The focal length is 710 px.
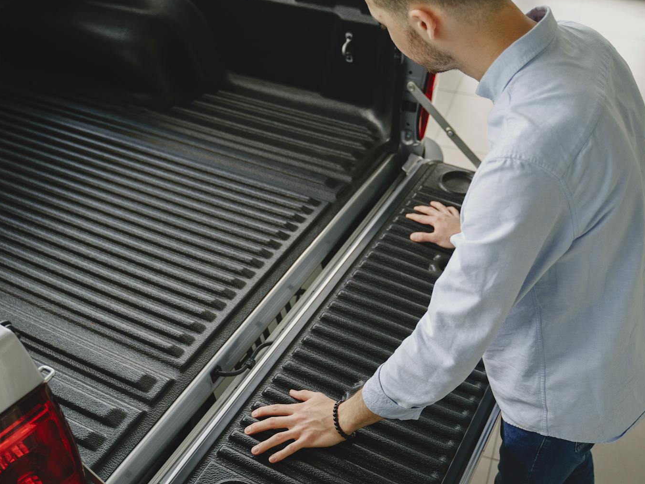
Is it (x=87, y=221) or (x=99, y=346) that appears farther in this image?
(x=87, y=221)

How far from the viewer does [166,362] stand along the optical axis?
63.3 inches

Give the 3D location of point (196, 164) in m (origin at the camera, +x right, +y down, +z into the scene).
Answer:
(-0.39, -0.24, 2.21)

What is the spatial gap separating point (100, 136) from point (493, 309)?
1697mm

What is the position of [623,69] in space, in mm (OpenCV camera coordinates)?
(477, -273, 1131)

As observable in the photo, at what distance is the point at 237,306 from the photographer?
174 centimetres

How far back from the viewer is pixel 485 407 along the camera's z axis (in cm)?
158

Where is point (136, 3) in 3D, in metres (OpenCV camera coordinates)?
(-0.62, -0.80, 2.43)

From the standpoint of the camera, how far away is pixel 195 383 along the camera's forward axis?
1.55m

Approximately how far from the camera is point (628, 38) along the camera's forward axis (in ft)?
15.5

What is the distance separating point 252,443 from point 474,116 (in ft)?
9.50

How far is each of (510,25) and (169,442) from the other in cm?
104

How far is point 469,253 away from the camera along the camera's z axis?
3.24ft

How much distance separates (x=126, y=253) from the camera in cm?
190

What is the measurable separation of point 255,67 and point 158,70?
32cm

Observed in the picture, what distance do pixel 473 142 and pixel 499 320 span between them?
2827mm

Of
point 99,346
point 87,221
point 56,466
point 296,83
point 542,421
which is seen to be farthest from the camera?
point 296,83

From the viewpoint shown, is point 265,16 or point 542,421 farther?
point 265,16

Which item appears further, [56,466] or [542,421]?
[542,421]

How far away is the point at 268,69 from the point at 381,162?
0.55m

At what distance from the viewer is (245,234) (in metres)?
1.96

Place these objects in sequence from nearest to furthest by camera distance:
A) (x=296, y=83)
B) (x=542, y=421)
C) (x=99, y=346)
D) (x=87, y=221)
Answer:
(x=542, y=421)
(x=99, y=346)
(x=87, y=221)
(x=296, y=83)

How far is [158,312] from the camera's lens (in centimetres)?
173
